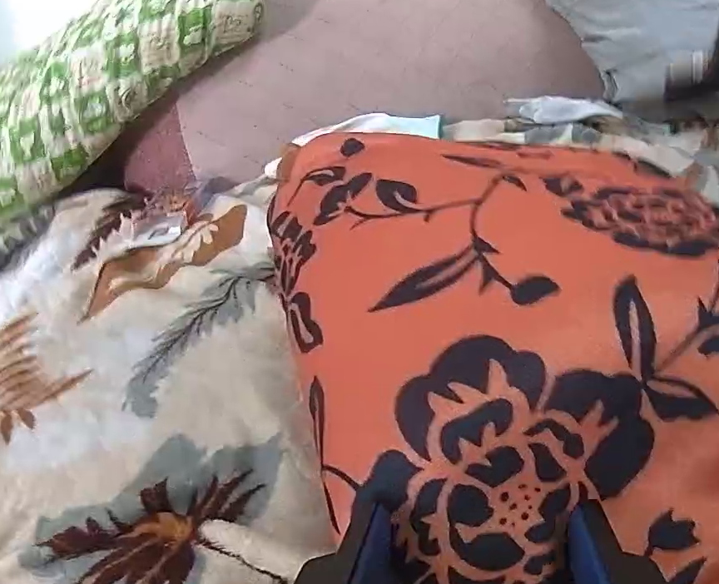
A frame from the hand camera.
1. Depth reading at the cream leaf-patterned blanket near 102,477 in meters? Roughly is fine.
0.23 m.
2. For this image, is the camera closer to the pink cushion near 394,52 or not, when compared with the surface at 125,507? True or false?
False.
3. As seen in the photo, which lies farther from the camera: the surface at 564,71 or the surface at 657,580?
The surface at 564,71.
